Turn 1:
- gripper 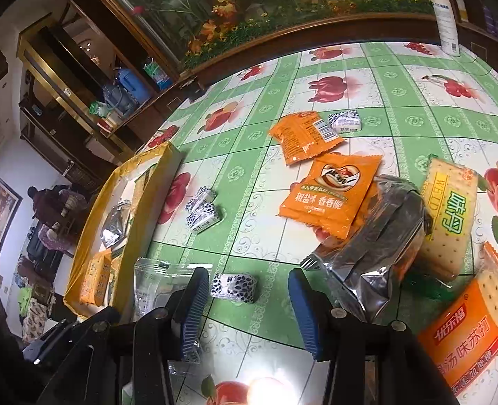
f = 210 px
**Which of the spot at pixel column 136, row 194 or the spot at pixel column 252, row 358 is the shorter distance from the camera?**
the spot at pixel column 252, row 358

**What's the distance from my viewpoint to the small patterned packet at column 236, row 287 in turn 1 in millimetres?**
about 144 millimetres

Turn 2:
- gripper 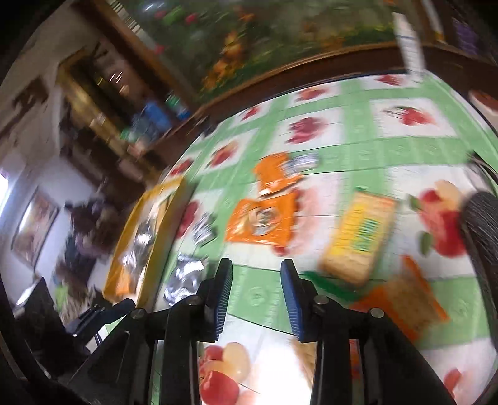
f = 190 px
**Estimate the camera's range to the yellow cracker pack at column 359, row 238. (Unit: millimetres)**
about 145 millimetres

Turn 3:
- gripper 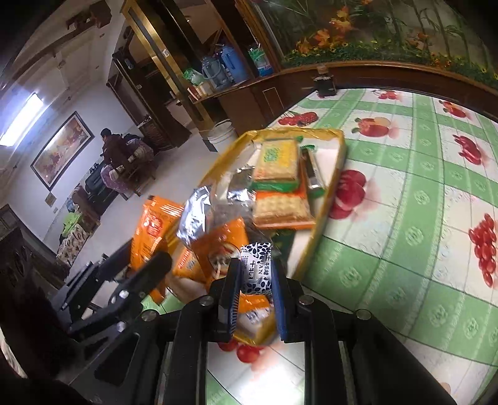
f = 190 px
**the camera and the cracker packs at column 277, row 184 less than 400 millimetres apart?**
yes

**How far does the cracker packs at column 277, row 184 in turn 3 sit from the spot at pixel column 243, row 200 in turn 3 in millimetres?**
about 69 millimetres

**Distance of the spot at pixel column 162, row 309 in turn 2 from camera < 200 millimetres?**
no

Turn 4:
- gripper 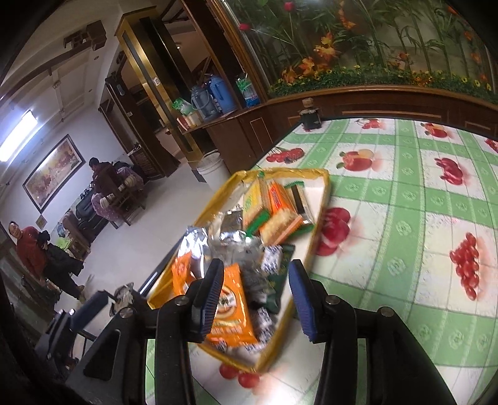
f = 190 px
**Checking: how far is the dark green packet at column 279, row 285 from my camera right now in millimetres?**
about 213 millimetres

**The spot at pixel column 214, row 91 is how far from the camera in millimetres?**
about 1359 millimetres

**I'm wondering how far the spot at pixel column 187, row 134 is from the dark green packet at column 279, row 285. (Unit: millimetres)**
about 2111 millimetres

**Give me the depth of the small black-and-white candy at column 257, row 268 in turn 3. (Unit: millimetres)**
about 118 millimetres

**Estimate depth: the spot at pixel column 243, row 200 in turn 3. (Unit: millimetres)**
about 251 millimetres

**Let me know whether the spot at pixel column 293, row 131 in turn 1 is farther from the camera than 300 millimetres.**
no

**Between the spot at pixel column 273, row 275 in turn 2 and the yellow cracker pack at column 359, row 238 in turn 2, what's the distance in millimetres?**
about 95 millimetres

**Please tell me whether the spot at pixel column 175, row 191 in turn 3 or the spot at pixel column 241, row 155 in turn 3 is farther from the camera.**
the spot at pixel column 175, row 191 in turn 3

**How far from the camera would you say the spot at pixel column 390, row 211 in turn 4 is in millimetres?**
about 222 millimetres

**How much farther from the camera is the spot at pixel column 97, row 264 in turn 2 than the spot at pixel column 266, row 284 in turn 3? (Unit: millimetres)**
2844 millimetres

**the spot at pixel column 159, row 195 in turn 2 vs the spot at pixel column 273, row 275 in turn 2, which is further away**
the spot at pixel column 159, row 195 in turn 2

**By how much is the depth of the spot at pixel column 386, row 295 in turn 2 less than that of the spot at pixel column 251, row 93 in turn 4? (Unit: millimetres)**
1155 millimetres

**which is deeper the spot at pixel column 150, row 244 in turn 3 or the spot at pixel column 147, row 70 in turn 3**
the spot at pixel column 147, row 70 in turn 3

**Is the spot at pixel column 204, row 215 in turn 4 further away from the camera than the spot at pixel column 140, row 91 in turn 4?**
no

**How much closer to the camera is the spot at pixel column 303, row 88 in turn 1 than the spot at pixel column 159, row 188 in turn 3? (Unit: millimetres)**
2198 millimetres

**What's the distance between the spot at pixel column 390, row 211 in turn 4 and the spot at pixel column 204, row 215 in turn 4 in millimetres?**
about 294 millimetres

